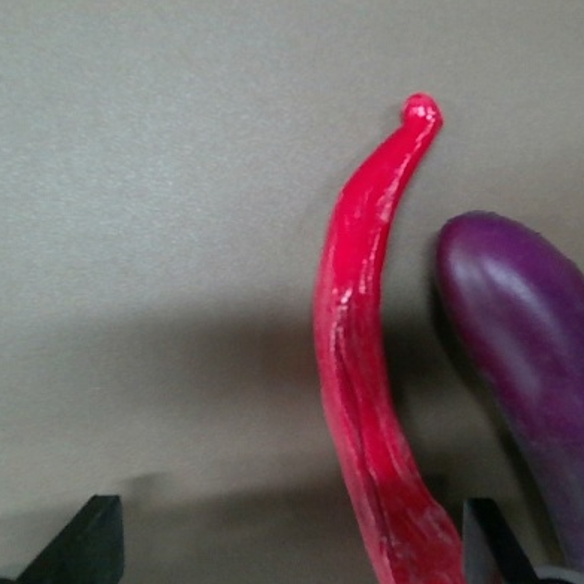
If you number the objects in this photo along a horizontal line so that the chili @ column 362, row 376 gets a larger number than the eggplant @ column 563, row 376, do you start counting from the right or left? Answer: right
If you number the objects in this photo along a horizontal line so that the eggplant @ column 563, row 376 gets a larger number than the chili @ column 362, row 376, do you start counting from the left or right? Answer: left
